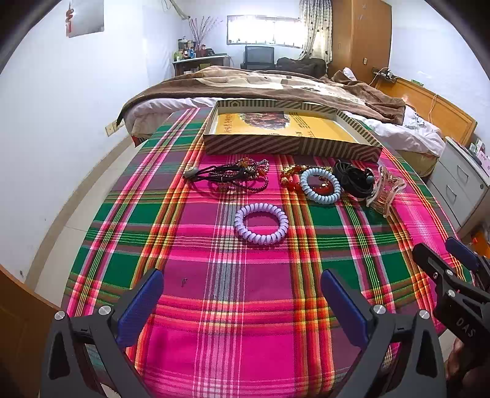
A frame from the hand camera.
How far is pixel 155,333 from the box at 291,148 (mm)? 293 mm
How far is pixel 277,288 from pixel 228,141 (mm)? 215 mm
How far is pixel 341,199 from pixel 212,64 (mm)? 2800 mm
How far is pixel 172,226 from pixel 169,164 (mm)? 129 mm
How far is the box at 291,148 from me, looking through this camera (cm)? 27.8 cm
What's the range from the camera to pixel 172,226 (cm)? 18.9 cm
